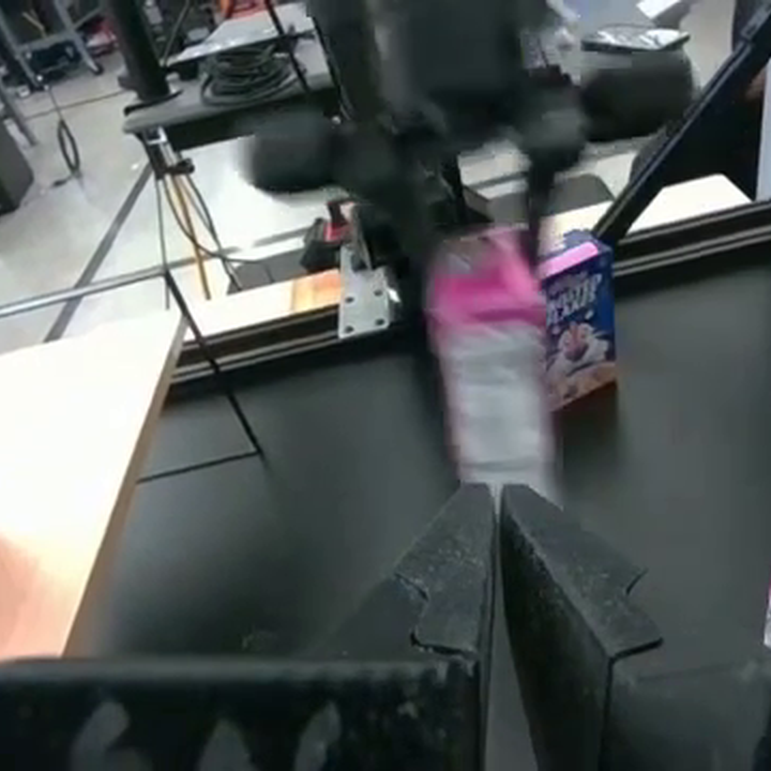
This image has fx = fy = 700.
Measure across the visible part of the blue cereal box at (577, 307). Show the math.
Physical size ≈ 12.6 cm
Opposite edges: (574, 232), (581, 394)
Size in pixels = √((581 − 574)² + (394 − 232)²) = 162 px
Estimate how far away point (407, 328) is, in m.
0.66
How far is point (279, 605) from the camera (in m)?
0.46
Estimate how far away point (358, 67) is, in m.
0.54
